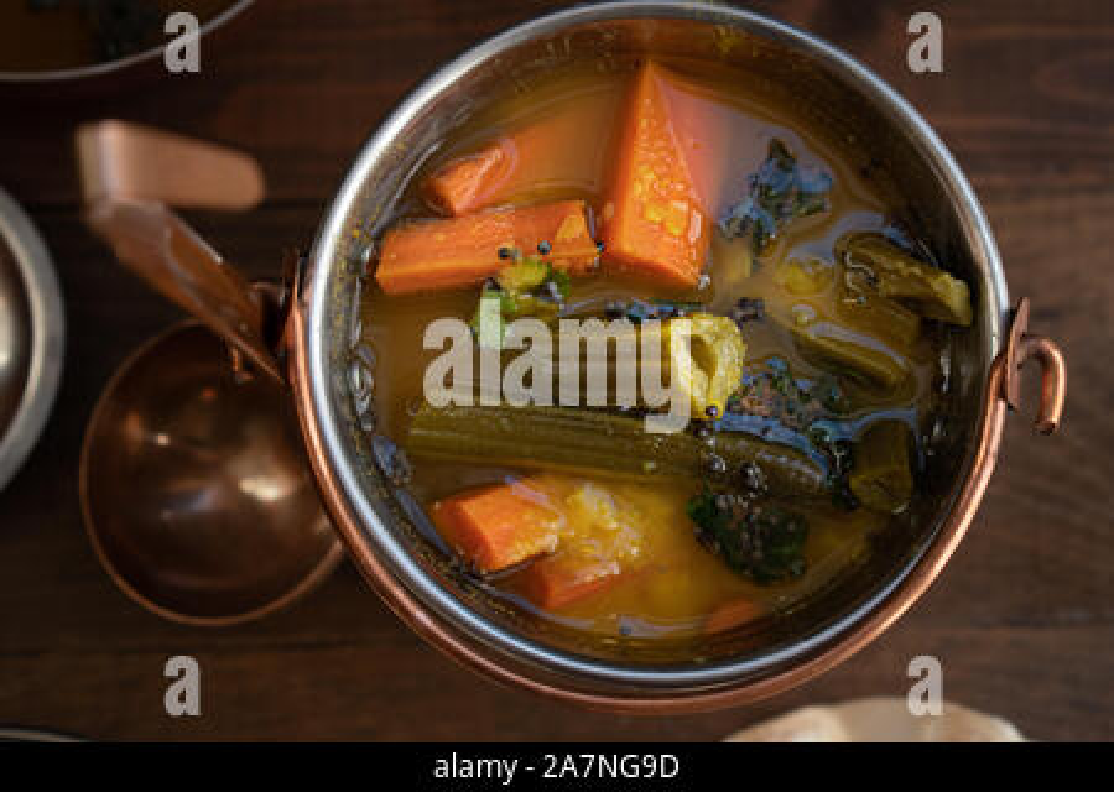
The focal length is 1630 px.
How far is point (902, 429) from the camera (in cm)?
28.9
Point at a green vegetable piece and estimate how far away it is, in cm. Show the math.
Location: (600, 449)
Opposite edges: (412, 424), (823, 469)
Span in the image = √((823 − 412)² + (469 − 424)²) = 413 px
True span ≈ 7.3 cm
Depth = focal length × true span ÷ span in the image = 1630 × 7.3 ÷ 413 = 28.8 cm
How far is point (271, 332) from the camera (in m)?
0.28
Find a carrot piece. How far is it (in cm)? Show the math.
Location: (483, 246)
Opposite edges: (379, 263), (590, 226)
Span in the image = √((590 − 379)² + (263 − 226)²) = 214 px
True span ≈ 3.8 cm
Depth = focal length × true span ÷ span in the image = 1630 × 3.8 ÷ 214 = 28.9 cm
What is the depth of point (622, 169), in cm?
28.9
